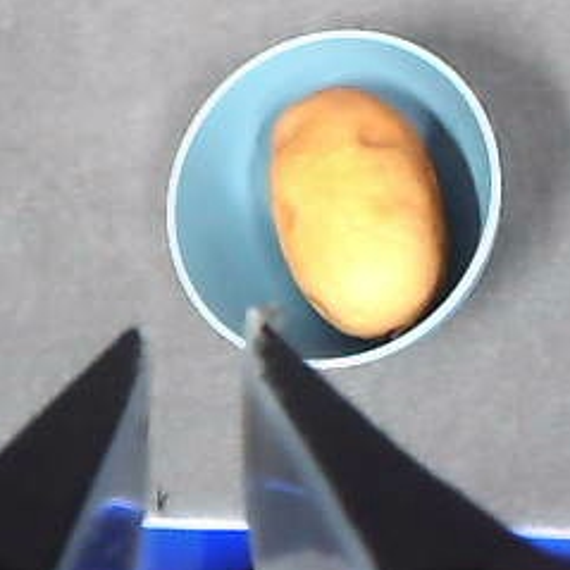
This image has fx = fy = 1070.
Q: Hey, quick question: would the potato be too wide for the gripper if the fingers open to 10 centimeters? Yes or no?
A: No
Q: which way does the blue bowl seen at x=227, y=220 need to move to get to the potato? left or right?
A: Right
